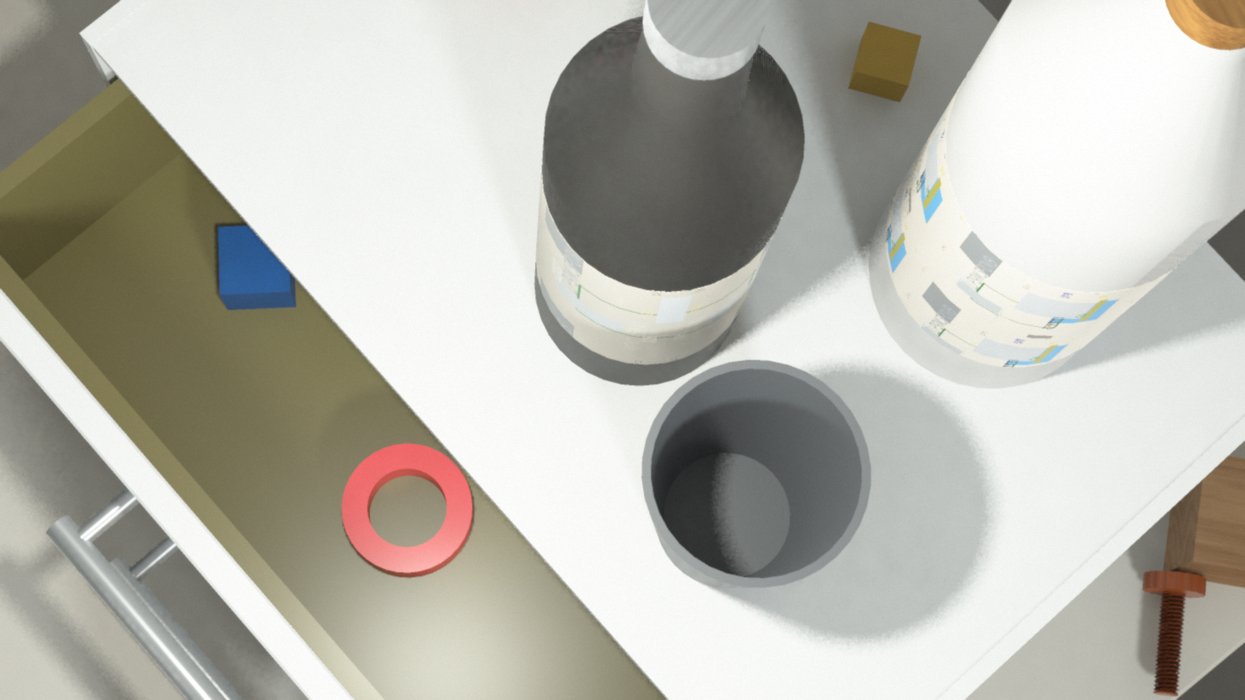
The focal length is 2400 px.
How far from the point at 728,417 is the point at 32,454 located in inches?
17.21

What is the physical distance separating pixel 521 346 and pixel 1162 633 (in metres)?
0.402

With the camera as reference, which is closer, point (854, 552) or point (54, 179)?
point (854, 552)

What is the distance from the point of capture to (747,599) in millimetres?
858

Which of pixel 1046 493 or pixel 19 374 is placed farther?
pixel 19 374

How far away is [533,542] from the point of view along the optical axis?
0.858m

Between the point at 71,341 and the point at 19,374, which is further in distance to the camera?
the point at 19,374

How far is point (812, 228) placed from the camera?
887 millimetres

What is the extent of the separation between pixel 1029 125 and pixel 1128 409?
0.256 m

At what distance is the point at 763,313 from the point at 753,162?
21.7cm

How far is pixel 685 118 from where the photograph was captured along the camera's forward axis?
24.77 inches

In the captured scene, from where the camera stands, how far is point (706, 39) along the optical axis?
1.912ft

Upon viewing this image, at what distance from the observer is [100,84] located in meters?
1.163

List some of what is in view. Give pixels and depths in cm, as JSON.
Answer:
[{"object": "cup", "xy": [754, 475], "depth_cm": 86.3}, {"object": "bolt", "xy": [1171, 622], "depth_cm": 111.6}]

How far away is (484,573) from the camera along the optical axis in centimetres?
98.4

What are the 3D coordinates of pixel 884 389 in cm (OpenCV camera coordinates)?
(9.5, 1.4, 87.6)

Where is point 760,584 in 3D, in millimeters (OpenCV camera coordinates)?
(43, 74, 755)

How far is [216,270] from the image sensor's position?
1.004 metres
